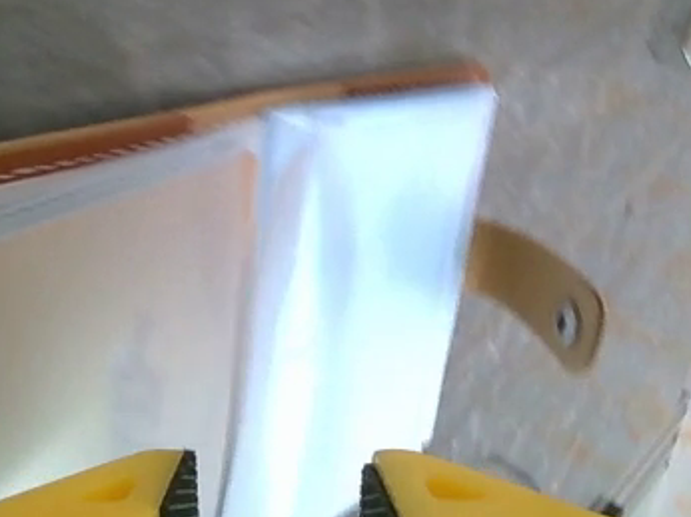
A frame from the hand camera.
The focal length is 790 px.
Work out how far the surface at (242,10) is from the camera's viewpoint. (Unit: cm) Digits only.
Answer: 12.1
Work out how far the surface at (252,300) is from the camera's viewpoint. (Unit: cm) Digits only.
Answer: 14.6
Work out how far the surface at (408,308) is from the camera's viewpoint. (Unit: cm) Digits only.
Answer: 20.2
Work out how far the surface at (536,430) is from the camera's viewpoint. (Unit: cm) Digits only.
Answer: 35.7
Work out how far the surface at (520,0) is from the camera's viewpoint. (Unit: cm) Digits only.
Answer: 20.0
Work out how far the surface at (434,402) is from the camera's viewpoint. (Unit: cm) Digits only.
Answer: 24.1
